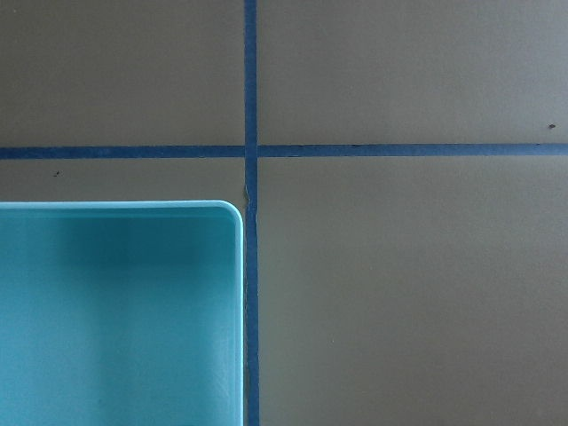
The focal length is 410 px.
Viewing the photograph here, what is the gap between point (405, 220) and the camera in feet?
1.16

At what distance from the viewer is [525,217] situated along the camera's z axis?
1.176 ft

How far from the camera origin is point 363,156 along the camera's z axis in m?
0.35

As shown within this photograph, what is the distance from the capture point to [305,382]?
35.0 cm

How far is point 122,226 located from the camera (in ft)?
1.11

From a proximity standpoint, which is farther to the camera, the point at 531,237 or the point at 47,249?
the point at 531,237

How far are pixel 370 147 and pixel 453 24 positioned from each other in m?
0.13

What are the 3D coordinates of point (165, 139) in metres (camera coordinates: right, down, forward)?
(-0.100, -0.060, 0.345)

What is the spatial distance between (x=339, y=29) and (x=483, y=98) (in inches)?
5.44

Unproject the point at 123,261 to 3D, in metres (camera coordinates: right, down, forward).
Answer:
(-0.133, 0.041, 0.339)

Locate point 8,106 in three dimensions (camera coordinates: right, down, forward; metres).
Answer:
(-0.229, -0.087, 0.339)

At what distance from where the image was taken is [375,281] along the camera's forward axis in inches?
13.89

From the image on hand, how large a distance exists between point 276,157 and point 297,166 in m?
0.02

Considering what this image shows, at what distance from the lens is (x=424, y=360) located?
35.4 cm

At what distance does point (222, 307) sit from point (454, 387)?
21.3 cm

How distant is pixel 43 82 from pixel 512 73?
40.0cm

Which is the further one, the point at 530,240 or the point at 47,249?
the point at 530,240

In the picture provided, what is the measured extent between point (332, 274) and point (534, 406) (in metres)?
0.21

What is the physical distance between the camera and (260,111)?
1.143 feet

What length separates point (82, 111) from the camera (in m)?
0.34
